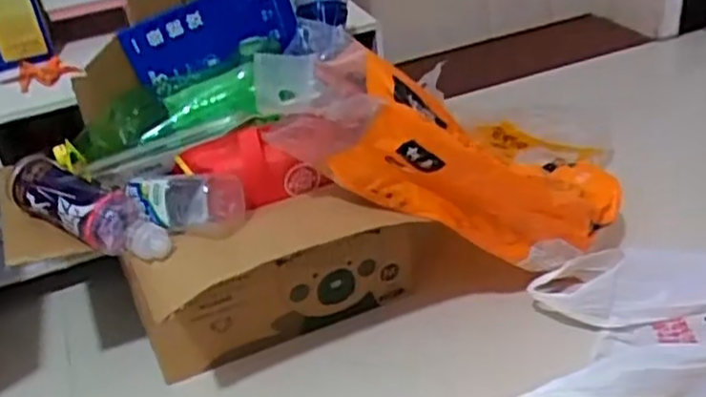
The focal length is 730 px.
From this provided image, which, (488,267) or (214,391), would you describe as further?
(488,267)

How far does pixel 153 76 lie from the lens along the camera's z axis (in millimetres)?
1046

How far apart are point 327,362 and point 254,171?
314 mm

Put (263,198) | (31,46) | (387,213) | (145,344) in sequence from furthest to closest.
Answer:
(31,46)
(145,344)
(263,198)
(387,213)

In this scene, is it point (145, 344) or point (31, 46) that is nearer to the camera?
point (145, 344)

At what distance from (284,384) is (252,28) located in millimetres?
531

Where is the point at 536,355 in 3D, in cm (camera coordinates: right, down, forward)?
(26.3, 22.4, 104.0)

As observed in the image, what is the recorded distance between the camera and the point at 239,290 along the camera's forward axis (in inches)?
40.04

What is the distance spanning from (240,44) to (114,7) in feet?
1.036

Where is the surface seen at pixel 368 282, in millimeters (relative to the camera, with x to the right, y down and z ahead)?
(23, 124, 1079)

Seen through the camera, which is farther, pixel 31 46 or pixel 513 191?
pixel 31 46

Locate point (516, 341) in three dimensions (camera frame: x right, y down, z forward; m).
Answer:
(0.236, 0.206, 1.049)

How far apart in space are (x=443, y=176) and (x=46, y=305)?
77.6 centimetres

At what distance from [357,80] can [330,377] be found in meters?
0.431

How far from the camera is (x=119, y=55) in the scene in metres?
1.012

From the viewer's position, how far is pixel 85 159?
98.0 cm

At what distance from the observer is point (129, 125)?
3.407ft

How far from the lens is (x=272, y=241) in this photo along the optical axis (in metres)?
0.873

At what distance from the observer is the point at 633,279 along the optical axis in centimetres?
98.6

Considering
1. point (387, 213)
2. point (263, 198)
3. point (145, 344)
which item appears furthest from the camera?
point (145, 344)

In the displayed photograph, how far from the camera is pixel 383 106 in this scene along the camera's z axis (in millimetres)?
772

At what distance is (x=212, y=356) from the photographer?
40.73 inches

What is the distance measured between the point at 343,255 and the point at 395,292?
135 mm
